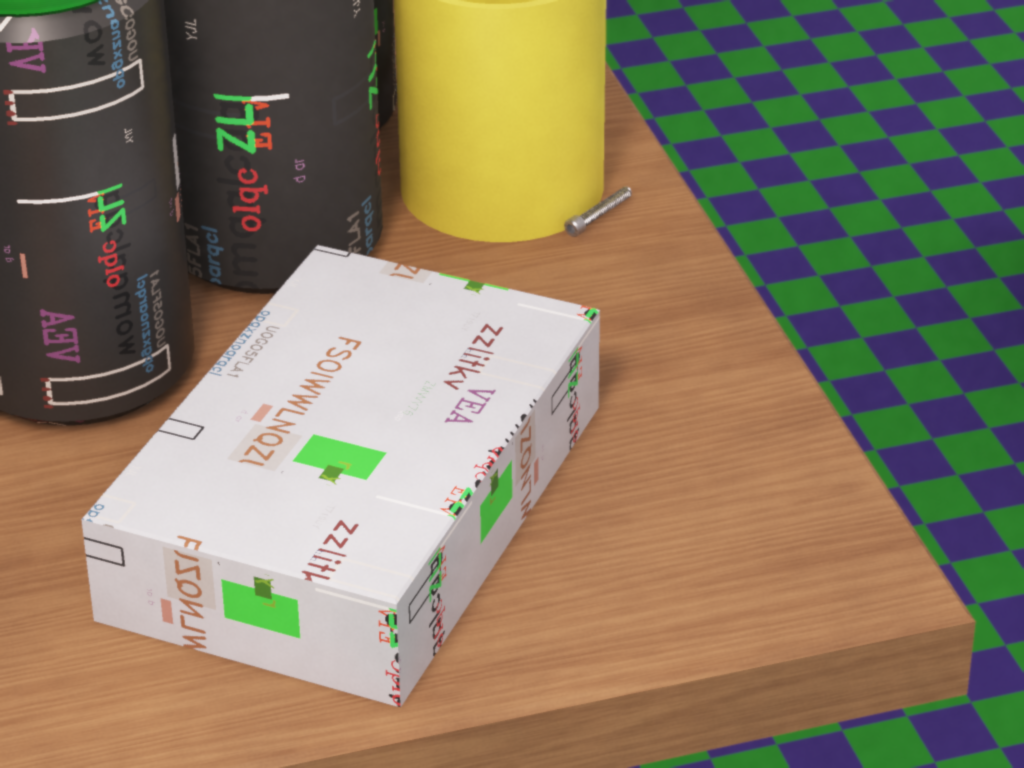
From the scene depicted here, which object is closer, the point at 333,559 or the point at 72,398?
the point at 333,559

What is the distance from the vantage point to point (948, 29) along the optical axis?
2.930m

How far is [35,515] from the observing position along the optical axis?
2.610 ft

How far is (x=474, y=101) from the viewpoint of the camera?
34.55 inches

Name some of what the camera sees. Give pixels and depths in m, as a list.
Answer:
- bolt (595, 212): 0.912 m

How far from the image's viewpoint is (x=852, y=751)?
206.3cm

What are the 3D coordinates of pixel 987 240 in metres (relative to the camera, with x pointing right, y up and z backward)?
(0.435, 0.131, -2.609)

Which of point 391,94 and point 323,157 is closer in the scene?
point 323,157

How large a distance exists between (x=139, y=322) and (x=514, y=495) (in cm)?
12.2

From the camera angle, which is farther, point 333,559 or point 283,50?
point 283,50

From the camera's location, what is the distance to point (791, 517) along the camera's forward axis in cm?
79.2

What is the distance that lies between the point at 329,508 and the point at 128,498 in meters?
0.053

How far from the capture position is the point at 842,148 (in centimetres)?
274.2

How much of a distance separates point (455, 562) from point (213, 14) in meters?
0.186

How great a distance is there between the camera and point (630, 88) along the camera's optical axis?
2.838 meters

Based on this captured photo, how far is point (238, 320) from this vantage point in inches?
34.35

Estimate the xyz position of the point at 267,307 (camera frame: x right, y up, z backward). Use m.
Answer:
(-0.070, 0.022, -0.814)

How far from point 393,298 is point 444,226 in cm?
9.7
